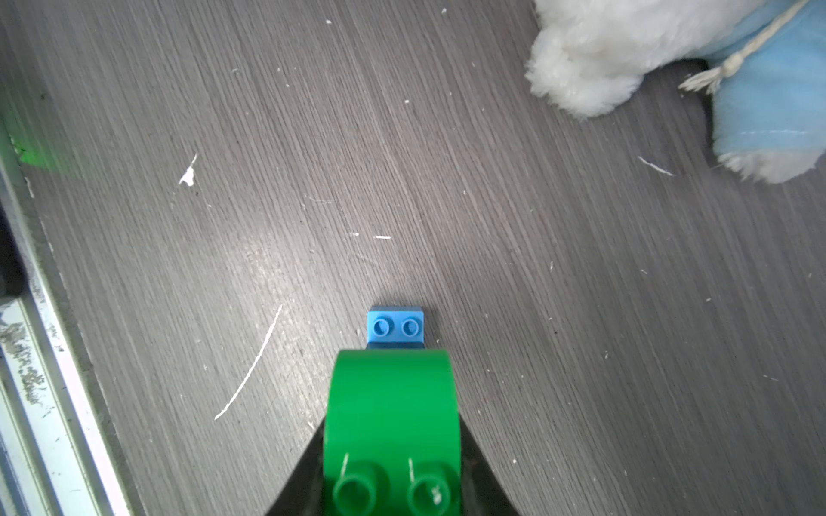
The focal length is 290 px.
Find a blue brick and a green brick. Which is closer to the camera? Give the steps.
Blue brick: pixel (395, 327), depth ≈ 15.8 cm
Green brick: pixel (393, 401), depth ≈ 7.1 cm
Depths: 7.1 < 15.8
Answer: green brick
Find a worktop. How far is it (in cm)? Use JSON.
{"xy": [580, 312], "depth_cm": 16.3}
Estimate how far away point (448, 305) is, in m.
0.164
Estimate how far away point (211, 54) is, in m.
0.164
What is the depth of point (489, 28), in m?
0.160
